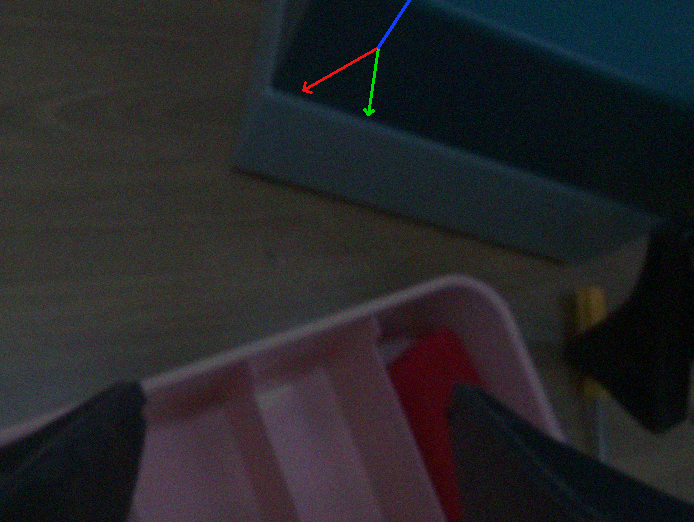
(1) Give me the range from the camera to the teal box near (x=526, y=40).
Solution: around 267 mm
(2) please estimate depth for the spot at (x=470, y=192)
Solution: around 376 mm
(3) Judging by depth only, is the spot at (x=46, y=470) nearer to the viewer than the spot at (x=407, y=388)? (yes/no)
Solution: yes
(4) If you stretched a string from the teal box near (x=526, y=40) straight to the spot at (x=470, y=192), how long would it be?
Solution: around 118 mm
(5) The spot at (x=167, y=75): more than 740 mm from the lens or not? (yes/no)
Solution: no
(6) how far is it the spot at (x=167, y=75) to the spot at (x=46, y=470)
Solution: around 328 mm
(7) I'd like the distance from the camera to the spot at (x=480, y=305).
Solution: around 325 mm
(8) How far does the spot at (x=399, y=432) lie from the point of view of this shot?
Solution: around 308 mm
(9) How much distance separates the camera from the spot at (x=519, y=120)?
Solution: around 312 mm
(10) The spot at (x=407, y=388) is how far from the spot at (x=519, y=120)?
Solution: around 133 mm
